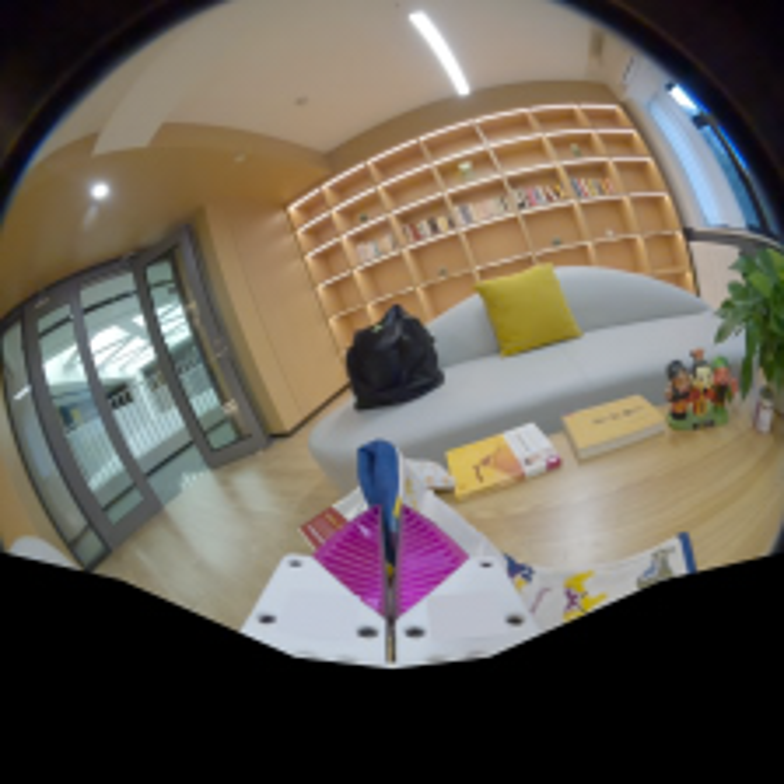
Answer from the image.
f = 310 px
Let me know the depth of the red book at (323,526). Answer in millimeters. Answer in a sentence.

I'd say 496 mm.

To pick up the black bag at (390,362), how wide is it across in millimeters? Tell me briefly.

Best guess: 343 mm.

